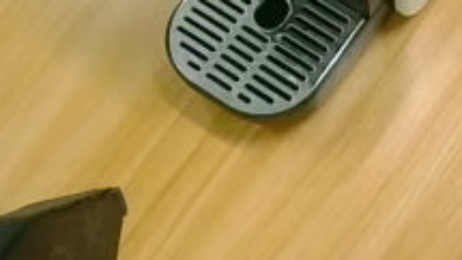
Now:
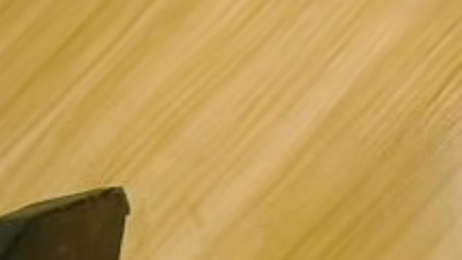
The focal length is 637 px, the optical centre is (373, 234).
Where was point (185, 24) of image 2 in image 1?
[224, 221]
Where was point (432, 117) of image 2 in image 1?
out of view
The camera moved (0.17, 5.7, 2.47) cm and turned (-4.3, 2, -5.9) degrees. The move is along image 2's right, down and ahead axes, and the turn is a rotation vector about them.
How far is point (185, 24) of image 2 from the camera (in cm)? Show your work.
Same point in image 1: (224, 221)
Lens distortion: small
Corrected for the turn = (224, 221) rotated by (4.3, -2, 5.9) degrees = (204, 156)
Disparity in y = 156 - 24 = 132 px
Pixels from centre = 156 - 234 = -78 px
Depth = (focal length × move down - pixels from centre × move ahead) / disparity = (637 × 5.7 - (-78) × 2.47) / 132 = (3630.9 - (-192.66)) / 132 = 3823.56 / 132 = 29.0 cm
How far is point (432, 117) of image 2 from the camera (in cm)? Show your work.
Same point in image 1: out of view, so can't triangulate
Depth by eye ≈ 28.4 cm
